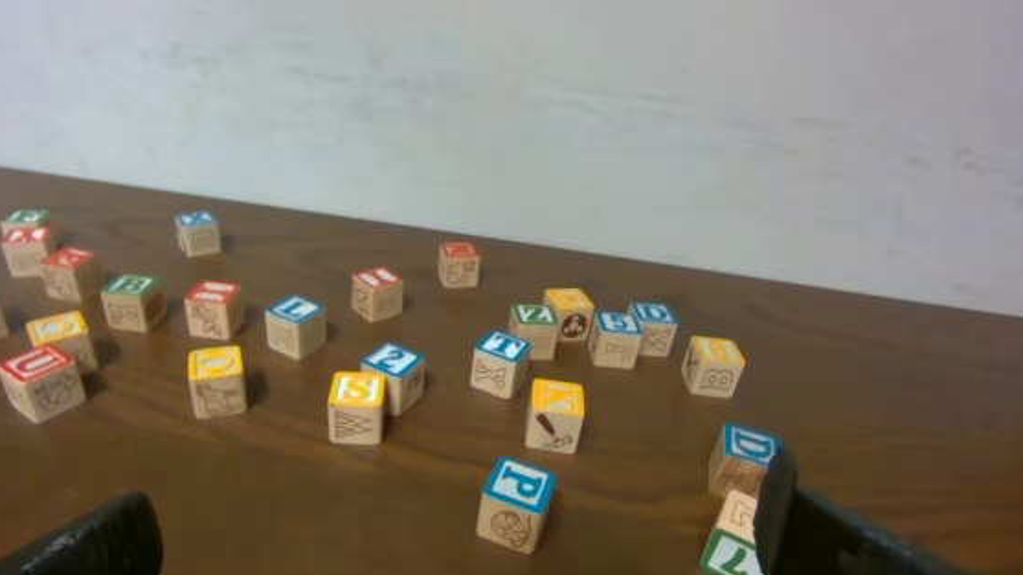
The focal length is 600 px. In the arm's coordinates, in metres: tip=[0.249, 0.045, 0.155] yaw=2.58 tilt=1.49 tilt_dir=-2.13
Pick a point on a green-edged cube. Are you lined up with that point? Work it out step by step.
Green-edged cube: pixel (731, 559)
Going straight down, the gripper lands: below the picture
Offset right in the picture ≈ 0.142 m
Offset up in the picture ≈ 0.131 m
Picture right, in the arm's axes = (cos(yaw), sin(yaw)) = (cos(2.58), sin(2.58)) = (-0.846, 0.533)
Picture up, in the arm's axes = (-sin(yaw), cos(yaw)) = (-0.533, -0.846)
Move = offset right * picture right + offset up * picture up = 0.142 * (-0.846, 0.533) + 0.131 * (-0.533, -0.846) = (-0.190, -0.035) m
New position = tip + move = (0.249, 0.045) + (-0.190, -0.035) = (0.059, 0.010) m
Length of the move = sqrt((-0.190)^2 + (-0.035)^2) = 0.193 m
Lined up (within 0.02 m)? 0.193 >= 0.02, so no
